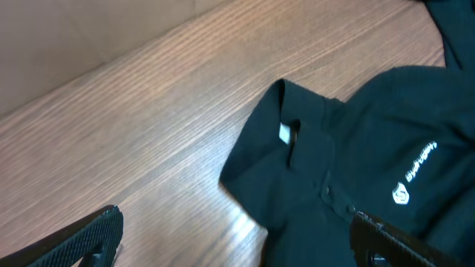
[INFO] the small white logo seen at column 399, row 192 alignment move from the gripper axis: 19.5 cm right / 11.8 cm down
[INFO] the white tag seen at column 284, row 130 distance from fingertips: 21.2 cm
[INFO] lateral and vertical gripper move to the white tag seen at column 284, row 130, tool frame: 5.7 cm right / 5.4 cm down
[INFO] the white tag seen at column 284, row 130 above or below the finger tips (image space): above
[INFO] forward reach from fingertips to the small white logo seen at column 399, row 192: 15.8 cm
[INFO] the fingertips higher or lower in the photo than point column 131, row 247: higher
